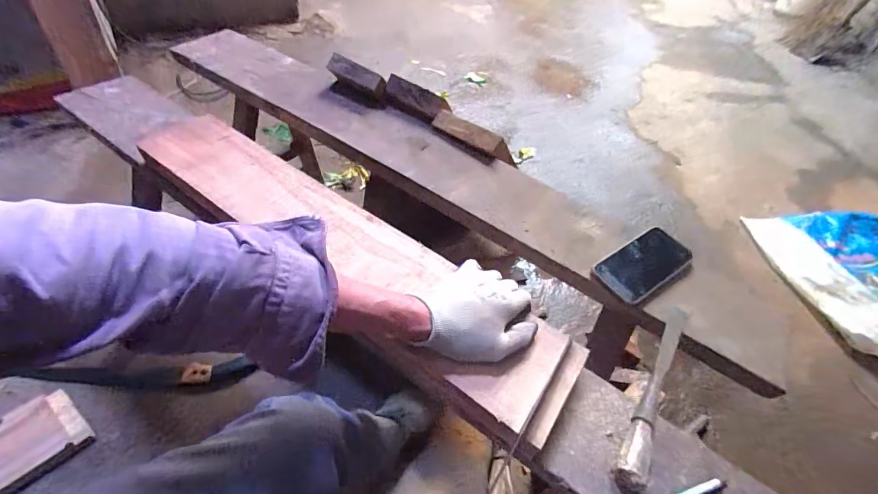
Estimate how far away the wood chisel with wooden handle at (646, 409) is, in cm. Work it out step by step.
Opposite edges: (671, 307), (626, 493)
Real size across the line of sight ≈ 22.0 cm
Size in pixels = √((671 - 626)² + (493 - 307)²) = 191 px
Focal length ≈ 420 px
Depth = focal length × real size / size in pixels = 420 × 22.0 / 191 = 48.4 cm
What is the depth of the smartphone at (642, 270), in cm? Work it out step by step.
Opposite edges: (608, 290), (681, 243)
Real size across the line of sight ≈ 12.6 cm
Size in pixels = √((681 - 608)² + (290 - 243)²) = 87 px
Depth = focal length × real size / size in pixels = 420 × 12.6 / 87 = 60.8 cm
